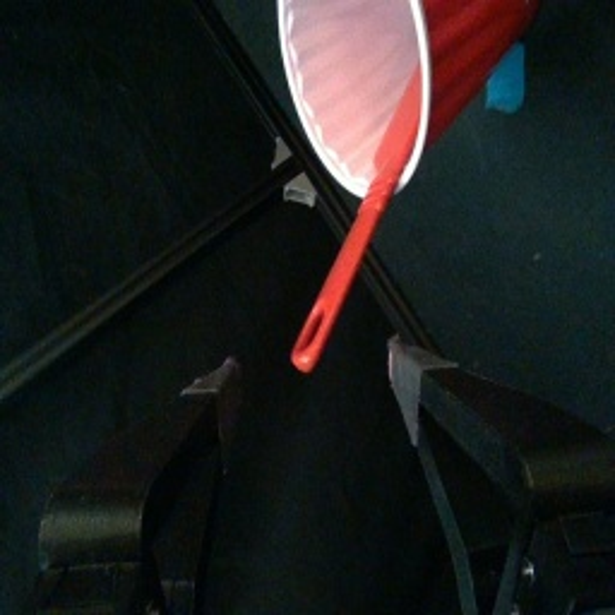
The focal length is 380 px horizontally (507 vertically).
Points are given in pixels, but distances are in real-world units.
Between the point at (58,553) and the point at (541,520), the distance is 3.6 in.
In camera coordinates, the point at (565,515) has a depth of 2.8 in.
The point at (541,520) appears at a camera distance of 2.8 in.
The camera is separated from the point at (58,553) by 2.7 in.
